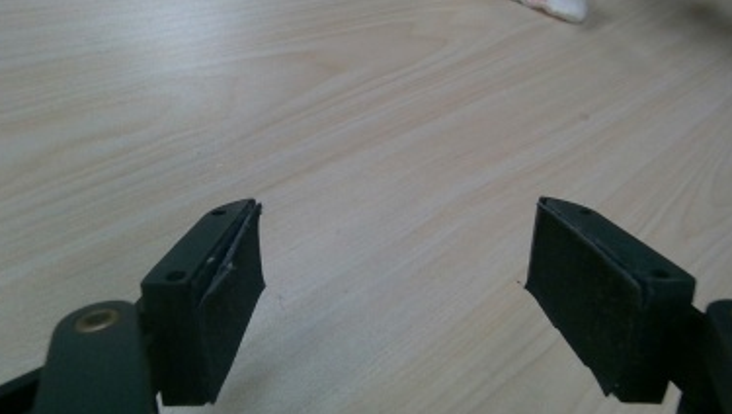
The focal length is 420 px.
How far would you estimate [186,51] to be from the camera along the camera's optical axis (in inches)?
7.86

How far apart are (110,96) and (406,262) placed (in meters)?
0.142

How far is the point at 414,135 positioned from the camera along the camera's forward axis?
206mm

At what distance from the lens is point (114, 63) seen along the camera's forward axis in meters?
0.185

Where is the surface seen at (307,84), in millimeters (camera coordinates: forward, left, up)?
(208, 29, 61)

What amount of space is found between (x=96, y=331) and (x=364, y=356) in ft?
0.309

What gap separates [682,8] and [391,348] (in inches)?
16.92

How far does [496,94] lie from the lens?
0.241 meters

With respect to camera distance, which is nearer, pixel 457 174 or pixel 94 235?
pixel 94 235

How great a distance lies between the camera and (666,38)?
0.340 m

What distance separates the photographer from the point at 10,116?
0.158 meters

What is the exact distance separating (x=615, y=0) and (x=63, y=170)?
41.5 cm

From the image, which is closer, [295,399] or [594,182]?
[295,399]

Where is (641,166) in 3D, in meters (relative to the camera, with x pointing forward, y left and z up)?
(0.236, -0.152, 0.022)

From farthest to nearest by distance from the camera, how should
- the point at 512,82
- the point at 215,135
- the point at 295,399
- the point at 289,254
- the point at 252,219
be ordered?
the point at 512,82 → the point at 215,135 → the point at 289,254 → the point at 295,399 → the point at 252,219

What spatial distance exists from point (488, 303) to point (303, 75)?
0.453 feet

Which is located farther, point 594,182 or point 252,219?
point 594,182

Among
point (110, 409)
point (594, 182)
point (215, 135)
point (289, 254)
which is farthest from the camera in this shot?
point (594, 182)

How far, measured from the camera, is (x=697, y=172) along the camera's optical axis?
0.246 meters

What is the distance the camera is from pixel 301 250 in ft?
0.515

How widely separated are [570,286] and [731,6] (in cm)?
50.0

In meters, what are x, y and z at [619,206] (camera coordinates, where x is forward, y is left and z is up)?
(0.214, -0.127, 0.001)

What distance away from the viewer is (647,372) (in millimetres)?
70
